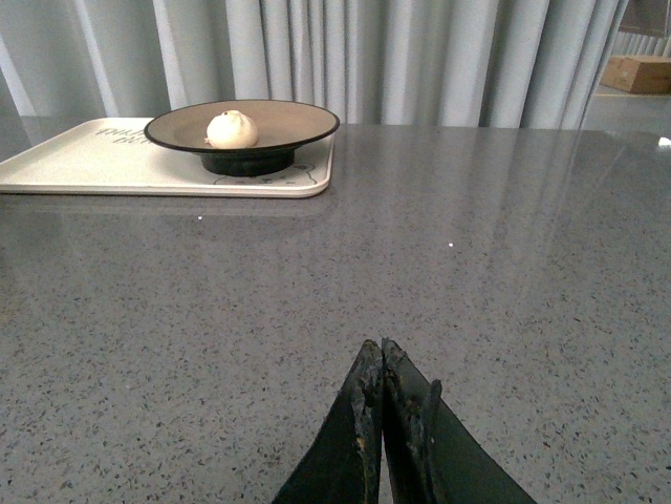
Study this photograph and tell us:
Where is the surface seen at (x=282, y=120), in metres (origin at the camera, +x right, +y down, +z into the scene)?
(-0.071, -0.183, 0.559)

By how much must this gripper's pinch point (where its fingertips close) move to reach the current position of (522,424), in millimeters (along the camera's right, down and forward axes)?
(83, 59, 102)

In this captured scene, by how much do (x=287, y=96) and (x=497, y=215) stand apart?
0.430 m

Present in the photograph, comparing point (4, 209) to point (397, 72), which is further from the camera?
point (397, 72)

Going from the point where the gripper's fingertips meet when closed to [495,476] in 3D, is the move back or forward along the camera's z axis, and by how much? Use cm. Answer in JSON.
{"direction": "back", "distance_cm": 4.0}

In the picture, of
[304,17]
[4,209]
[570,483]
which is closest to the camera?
[570,483]

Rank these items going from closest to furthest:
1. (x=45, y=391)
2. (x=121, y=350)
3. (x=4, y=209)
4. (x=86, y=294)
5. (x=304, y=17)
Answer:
1. (x=45, y=391)
2. (x=121, y=350)
3. (x=86, y=294)
4. (x=4, y=209)
5. (x=304, y=17)

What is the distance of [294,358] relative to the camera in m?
0.239

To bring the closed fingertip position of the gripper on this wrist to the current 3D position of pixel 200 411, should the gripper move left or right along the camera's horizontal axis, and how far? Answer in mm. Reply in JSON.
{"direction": "left", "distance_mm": 75}

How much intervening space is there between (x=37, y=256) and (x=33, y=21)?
0.555 metres

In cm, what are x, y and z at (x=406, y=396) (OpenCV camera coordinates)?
(1.3, 2.6, 7.7)

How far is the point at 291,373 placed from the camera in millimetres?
229

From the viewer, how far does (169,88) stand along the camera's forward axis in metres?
0.684

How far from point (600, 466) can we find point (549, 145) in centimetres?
52.3

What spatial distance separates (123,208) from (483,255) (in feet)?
1.118

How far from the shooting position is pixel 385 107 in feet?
2.280

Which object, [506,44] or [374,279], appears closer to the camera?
[374,279]

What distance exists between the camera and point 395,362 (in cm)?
8.8

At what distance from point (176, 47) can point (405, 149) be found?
39.1cm

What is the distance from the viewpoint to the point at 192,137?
0.489 m

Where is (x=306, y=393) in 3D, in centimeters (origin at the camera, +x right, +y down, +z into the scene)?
(-1.5, 7.1, 21.8)

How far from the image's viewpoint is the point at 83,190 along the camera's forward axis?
428 mm

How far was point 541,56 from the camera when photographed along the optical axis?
640mm

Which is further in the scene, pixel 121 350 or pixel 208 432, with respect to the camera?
pixel 121 350

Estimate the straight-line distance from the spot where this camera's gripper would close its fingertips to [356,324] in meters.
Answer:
0.164

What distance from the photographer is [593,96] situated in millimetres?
647

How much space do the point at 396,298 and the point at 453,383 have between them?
7.8 cm
